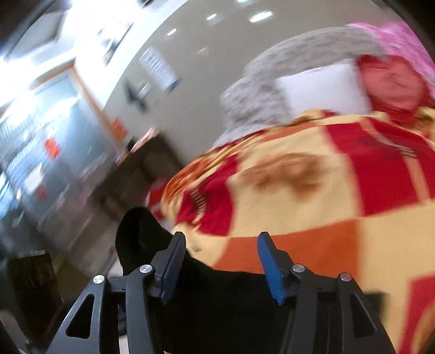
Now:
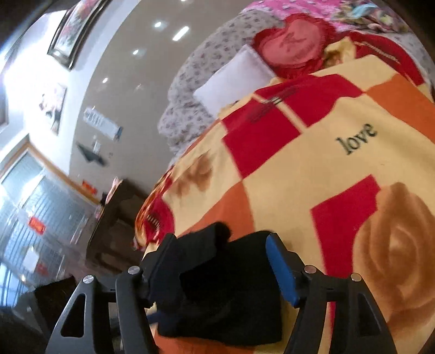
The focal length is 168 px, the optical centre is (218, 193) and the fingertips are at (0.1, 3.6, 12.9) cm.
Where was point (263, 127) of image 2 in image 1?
[393, 172]
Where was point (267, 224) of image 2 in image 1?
[383, 282]
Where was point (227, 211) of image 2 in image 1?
[336, 244]
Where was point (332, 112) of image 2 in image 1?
out of view
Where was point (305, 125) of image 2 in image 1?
[430, 197]
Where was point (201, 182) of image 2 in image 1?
[298, 190]
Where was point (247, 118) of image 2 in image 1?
[369, 148]
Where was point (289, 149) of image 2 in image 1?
[412, 213]
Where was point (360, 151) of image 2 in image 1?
out of view
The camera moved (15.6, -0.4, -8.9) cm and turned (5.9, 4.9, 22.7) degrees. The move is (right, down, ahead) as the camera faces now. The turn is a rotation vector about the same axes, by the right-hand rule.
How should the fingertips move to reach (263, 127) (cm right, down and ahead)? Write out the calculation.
In image 1: (393, 172)
Lens distortion: too large to triangulate
Depth ≈ 27.1 cm
Right of the camera ≈ 7.8 cm
Down from the camera ≈ -11.5 cm
Offset = (right, down, depth) - fingertips = (7.8, -11.5, 27.1) - (0.1, 3.6, 12.9) = (7.7, -15.1, 14.2) cm
Between the fingers? no
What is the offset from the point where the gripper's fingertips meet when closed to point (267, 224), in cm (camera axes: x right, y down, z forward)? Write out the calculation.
In image 1: (383, 282)
Lens distortion: too large to triangulate
Depth ≈ 22.2 cm
Right of the camera ≈ 6.7 cm
Down from the camera ≈ 4.3 cm
Offset = (right, down, depth) - fingertips = (6.7, 4.3, 22.2) - (0.1, 3.6, 12.9) = (6.6, 0.7, 9.3) cm
Between the fingers? no
